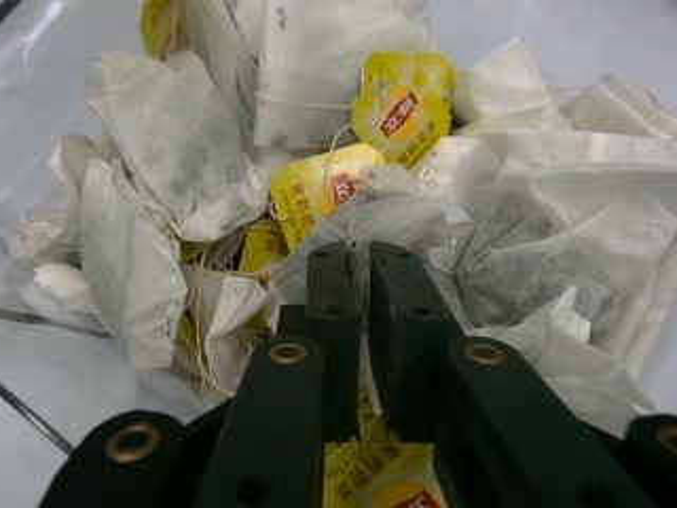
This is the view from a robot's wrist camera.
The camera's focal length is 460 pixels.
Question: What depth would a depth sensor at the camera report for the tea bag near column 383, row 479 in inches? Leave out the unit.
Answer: 3.2

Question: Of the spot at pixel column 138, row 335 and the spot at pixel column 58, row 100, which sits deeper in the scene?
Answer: spot at pixel column 58, row 100

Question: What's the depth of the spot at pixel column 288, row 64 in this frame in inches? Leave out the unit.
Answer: 4.6

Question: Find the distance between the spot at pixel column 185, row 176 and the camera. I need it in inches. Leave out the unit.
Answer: 4.6

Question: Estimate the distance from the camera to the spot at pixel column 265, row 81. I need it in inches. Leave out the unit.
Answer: 4.5

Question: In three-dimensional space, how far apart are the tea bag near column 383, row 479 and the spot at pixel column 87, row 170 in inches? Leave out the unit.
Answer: 4.3

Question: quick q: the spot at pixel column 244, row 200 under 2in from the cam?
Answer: nope

